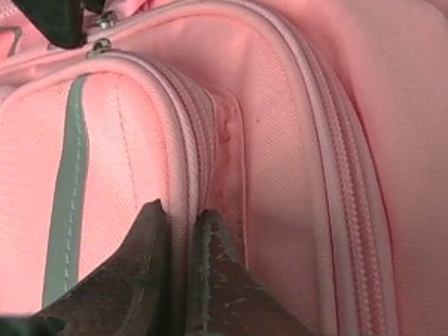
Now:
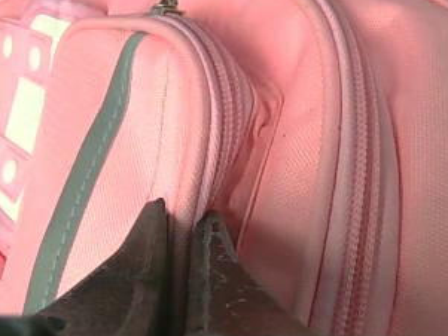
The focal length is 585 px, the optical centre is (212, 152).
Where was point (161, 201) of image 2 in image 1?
moved
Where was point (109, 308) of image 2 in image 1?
on the gripper
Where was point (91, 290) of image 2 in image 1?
on the gripper
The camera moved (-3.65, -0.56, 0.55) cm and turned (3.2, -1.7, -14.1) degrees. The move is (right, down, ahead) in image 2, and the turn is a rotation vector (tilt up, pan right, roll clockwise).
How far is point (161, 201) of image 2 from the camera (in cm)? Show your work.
Match in image 1: it moved, so can't triangulate
Depth by eye ≈ 14.0 cm
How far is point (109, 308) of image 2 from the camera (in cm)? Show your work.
Match in image 1: it moves with the camera, so can't triangulate
Depth by eye ≈ 8.4 cm
